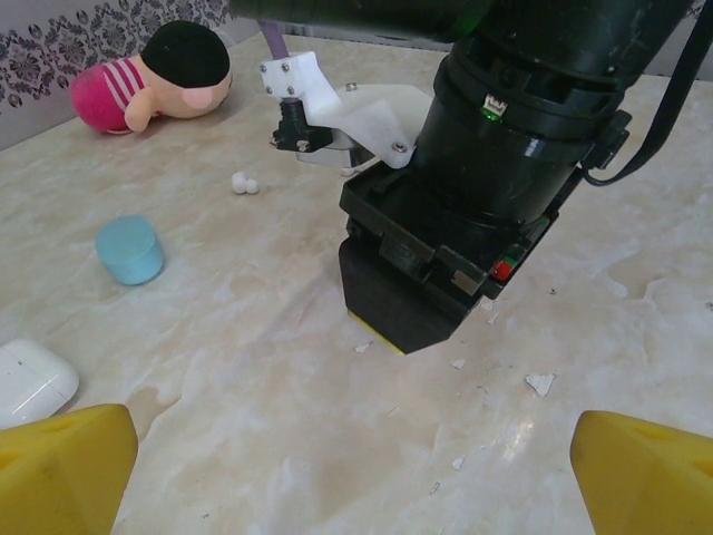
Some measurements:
**Question:** How far from the camera would you say the light blue case near 128,249 is?
**Answer:** approximately 0.303 metres

**Question:** How far from the camera would you say the spot at 595,362 is?
**Answer:** approximately 0.234 metres

**Question:** How far from the camera would you say the spot at 456,501 is?
**Answer:** approximately 0.191 metres

**Question:** How far from the camera would you say the spot at 580,269 is?
**Answer:** approximately 0.285 metres

**Question:** How far from the camera would you say the spot at 75,147 is?
**Answer:** approximately 0.486 metres

**Question:** How far from the camera would you say the spot at 159,445 is?
**Answer:** approximately 0.223 metres

